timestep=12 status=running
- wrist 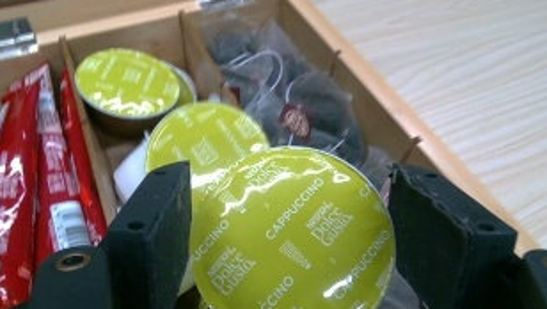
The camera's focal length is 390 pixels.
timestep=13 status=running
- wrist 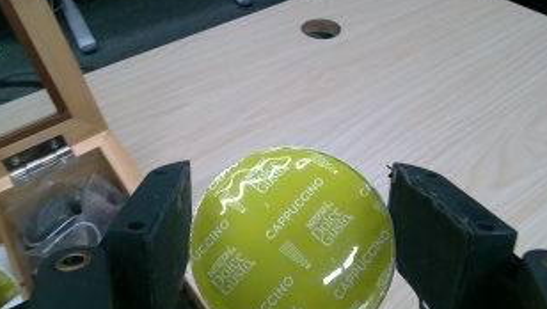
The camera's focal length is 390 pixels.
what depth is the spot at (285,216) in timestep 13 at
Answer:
Roughly 0.086 m
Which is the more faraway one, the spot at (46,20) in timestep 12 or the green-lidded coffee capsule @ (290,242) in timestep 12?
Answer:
The spot at (46,20) in timestep 12
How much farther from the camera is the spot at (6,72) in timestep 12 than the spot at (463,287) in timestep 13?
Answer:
0.144 m
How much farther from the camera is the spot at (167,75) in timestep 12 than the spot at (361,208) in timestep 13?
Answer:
0.132 m
